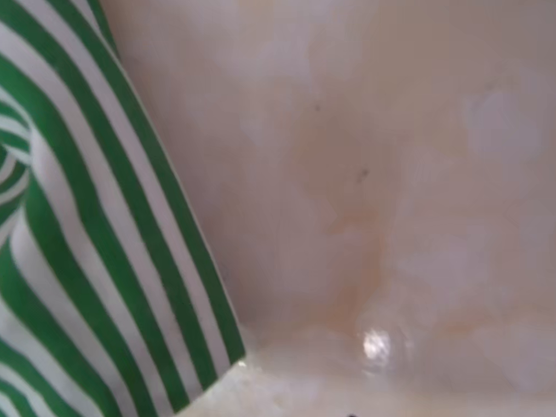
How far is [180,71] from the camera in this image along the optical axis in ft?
0.329

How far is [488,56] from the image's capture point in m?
0.102

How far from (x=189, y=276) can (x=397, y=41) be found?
7.9 centimetres

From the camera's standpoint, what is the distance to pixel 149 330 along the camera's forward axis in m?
0.100

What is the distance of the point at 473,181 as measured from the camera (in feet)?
0.349

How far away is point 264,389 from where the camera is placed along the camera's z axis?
116 millimetres

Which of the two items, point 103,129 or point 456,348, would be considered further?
point 456,348

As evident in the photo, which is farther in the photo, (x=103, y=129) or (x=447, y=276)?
(x=447, y=276)

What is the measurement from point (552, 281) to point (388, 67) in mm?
69

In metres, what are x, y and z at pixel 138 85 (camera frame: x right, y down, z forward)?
(-0.040, -0.033, 0.101)

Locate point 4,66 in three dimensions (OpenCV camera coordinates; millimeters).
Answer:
(-67, -33, 82)

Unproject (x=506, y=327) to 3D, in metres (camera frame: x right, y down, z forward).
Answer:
(0.062, 0.031, 0.113)

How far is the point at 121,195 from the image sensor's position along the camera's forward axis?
92mm

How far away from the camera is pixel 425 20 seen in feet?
0.328

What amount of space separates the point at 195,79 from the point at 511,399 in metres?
0.125

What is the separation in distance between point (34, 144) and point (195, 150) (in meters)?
0.042

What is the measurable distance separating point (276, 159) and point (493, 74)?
0.056m

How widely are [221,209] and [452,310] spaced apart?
0.232 ft

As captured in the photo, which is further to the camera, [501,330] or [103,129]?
[501,330]

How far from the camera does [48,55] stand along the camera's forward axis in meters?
0.084

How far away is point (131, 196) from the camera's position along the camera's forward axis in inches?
3.68
